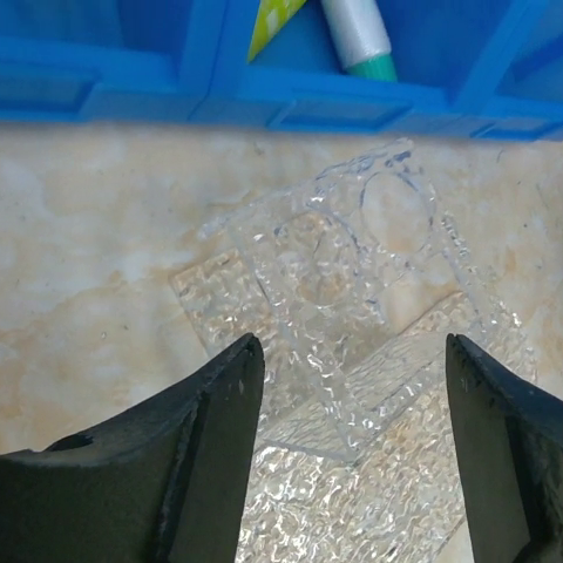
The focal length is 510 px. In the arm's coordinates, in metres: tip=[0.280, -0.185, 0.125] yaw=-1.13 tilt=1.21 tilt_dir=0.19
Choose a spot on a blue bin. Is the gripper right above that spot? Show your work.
Blue bin: pixel (5, 46)
Where the gripper would land: (223, 374)
Offset right in the picture ≈ -0.101 m
Offset up in the picture ≈ 0.095 m
Picture right, in the arm's axes = (cos(yaw), sin(yaw)) = (cos(-1.13), sin(-1.13)) = (0.427, -0.904)
Picture up, in the arm's axes = (-sin(yaw), cos(yaw)) = (0.904, 0.427)
Move = offset right × picture right + offset up × picture up = -0.101 × (0.427, -0.904) + 0.095 × (0.904, 0.427) = (0.043, 0.132) m
New position = tip + move = (0.280, -0.185) + (0.043, 0.132) = (0.323, -0.053) m
Length of the move = √(0.043² + 0.132²) = 0.139 m
Lined up (within 0.02 m)? 0.139 ≥ 0.02, so no
